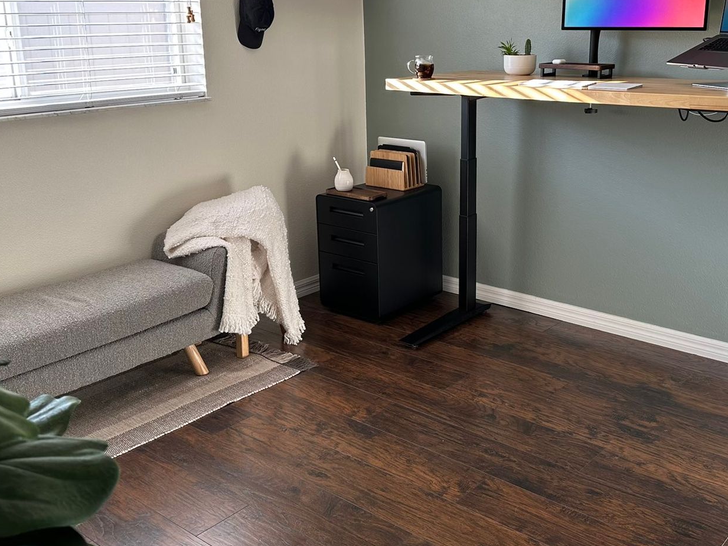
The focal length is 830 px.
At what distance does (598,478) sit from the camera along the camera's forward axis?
258cm

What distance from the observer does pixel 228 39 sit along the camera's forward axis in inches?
147

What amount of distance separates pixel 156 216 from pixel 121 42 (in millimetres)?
730

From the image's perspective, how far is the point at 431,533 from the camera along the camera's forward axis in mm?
2356

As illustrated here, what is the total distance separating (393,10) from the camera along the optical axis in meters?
4.15

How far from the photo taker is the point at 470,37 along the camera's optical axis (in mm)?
3877

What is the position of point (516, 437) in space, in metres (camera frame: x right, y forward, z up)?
(0.52, 2.83, -0.56)

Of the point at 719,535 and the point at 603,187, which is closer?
the point at 719,535

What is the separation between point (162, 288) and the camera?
3.18m

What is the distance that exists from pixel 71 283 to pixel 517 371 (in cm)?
175

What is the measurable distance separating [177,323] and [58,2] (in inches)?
50.7

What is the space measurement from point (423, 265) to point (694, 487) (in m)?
1.85

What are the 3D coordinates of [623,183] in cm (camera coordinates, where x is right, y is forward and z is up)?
(112, 349, 38)

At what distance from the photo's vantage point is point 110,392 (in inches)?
129

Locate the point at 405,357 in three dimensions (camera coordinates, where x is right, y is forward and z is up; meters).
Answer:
(0.18, 3.50, -0.35)

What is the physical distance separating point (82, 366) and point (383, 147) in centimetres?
198

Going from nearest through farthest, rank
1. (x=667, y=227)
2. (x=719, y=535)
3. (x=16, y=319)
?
(x=719, y=535)
(x=16, y=319)
(x=667, y=227)

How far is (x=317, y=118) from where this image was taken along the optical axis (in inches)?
166

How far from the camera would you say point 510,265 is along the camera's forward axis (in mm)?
4013

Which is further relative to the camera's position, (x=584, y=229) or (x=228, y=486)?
(x=584, y=229)

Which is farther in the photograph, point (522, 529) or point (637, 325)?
point (637, 325)

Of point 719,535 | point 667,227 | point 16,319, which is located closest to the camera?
point 719,535

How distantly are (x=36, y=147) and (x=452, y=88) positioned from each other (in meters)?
1.60
